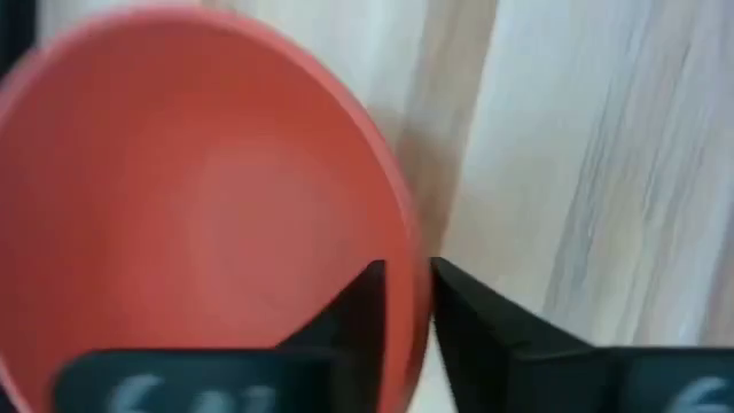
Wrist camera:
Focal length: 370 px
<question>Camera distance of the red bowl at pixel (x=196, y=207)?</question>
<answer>14.9 cm.</answer>
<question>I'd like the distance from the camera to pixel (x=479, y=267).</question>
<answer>15.4 cm.</answer>
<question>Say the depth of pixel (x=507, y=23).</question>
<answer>14.1 cm.</answer>
